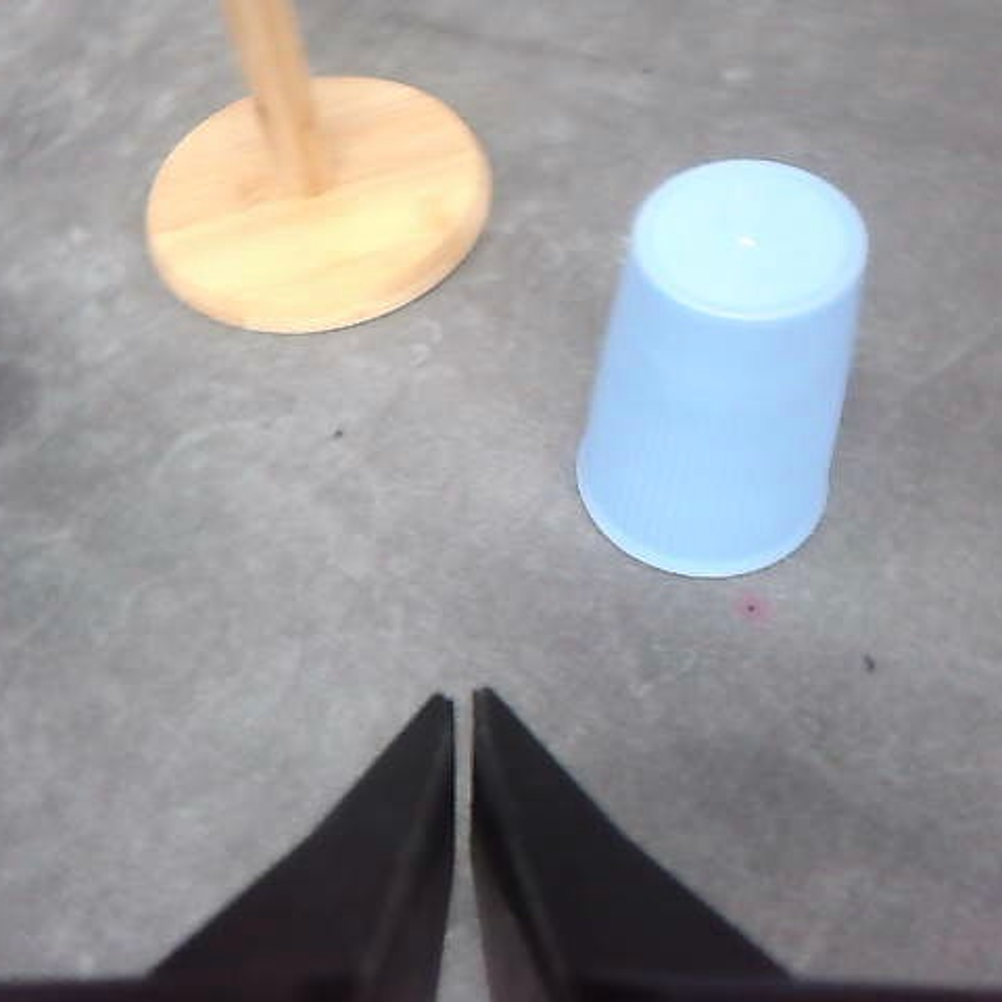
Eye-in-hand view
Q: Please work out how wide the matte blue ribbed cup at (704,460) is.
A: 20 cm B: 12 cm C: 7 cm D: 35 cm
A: C
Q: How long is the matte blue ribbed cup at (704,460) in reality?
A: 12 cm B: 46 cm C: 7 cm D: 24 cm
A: A
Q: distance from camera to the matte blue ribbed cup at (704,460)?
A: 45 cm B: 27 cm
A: B
